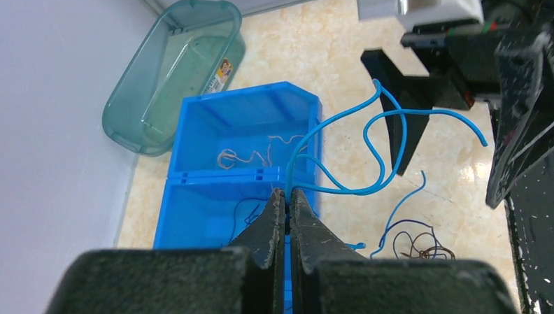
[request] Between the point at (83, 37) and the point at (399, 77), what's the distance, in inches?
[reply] about 26.1 in
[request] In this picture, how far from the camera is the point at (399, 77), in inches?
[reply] about 10.4 in
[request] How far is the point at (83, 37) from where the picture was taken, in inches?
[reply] about 25.3 in
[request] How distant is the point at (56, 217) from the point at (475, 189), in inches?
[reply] about 28.3 in
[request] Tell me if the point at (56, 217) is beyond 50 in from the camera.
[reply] no
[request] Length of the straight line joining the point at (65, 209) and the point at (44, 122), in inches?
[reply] about 6.6 in
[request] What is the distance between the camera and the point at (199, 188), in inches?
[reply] about 19.6 in
